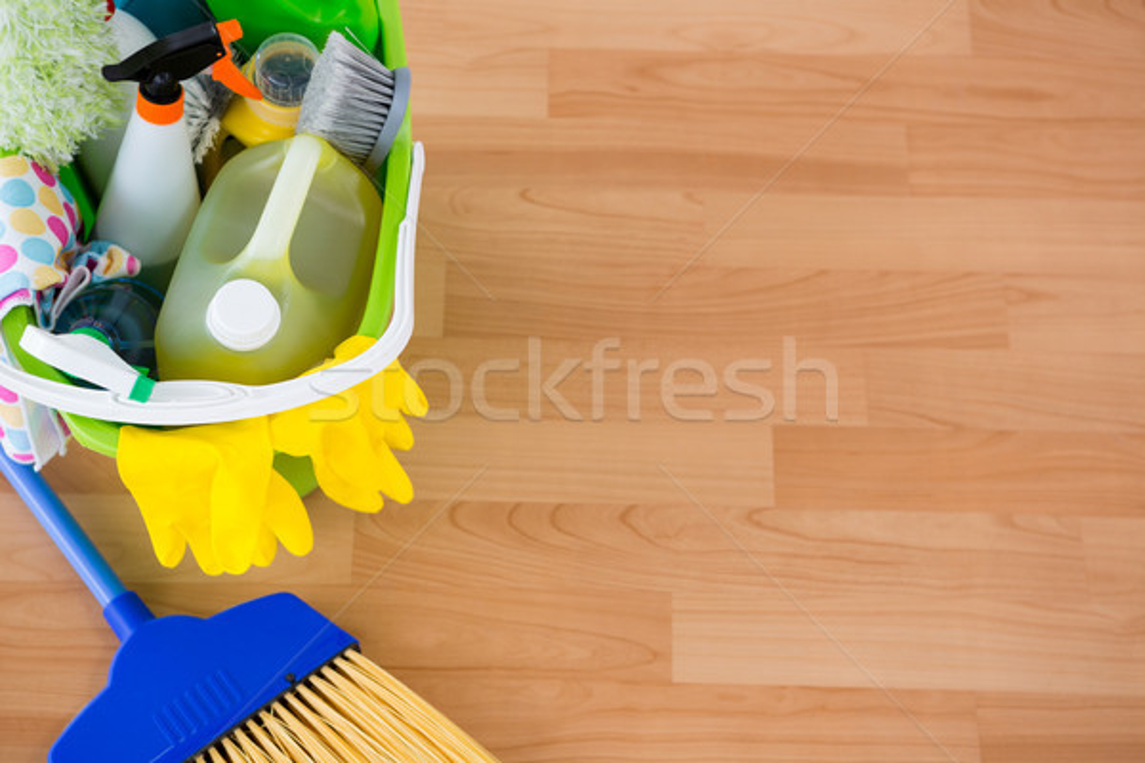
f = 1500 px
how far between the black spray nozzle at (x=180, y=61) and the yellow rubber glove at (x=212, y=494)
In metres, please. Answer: approximately 0.295 metres
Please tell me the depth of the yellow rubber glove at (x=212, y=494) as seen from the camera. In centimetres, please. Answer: approximately 103.7 centimetres
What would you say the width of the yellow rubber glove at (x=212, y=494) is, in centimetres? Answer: approximately 11.5 centimetres
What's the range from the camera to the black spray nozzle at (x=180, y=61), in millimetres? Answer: approximately 1014 millimetres
